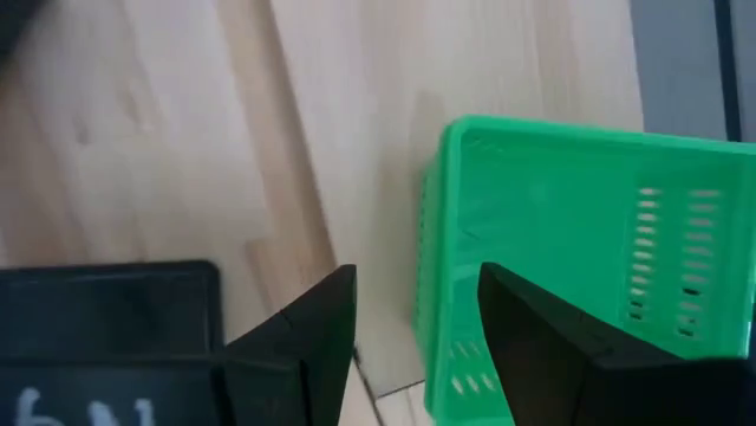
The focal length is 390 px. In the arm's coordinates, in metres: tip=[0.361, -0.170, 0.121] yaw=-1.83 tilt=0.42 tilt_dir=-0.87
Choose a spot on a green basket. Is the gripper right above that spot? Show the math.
Green basket: pixel (567, 247)
Where the gripper would land: (358, 249)
Offset right in the image ≈ 0.123 m
Offset up in the image ≈ -0.002 m
Image right, in the arm's axes = (cos(yaw), sin(yaw)) = (cos(-1.83), sin(-1.83)) = (-0.256, -0.967)
Image up, in the arm's axes = (-sin(yaw), cos(yaw)) = (0.967, -0.256)
Move = offset right × image right + offset up × image up = 0.123 × (-0.256, -0.967) + (-0.002) × (0.967, -0.256) = (-0.033, -0.118) m
Goal = tip + move = (0.361, -0.170) + (-0.033, -0.118) = (0.328, -0.288) m
Distance to move = √((-0.033)² + (-0.118)²) = 0.123 m
Lined up (within 0.02 m)? 0.123 ≥ 0.02, so no
